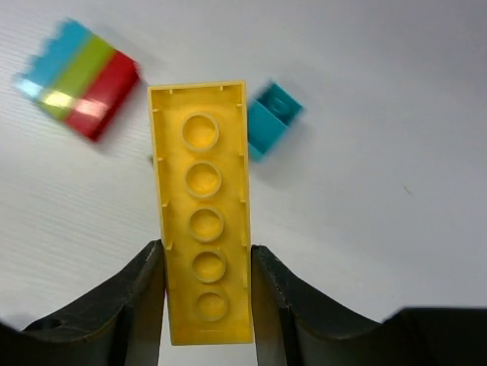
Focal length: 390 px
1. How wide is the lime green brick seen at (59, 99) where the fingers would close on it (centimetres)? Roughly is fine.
2 cm
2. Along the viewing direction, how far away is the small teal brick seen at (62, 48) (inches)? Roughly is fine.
11 in
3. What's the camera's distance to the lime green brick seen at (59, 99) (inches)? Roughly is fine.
10 in
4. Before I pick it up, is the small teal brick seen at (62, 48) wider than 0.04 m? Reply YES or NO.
NO
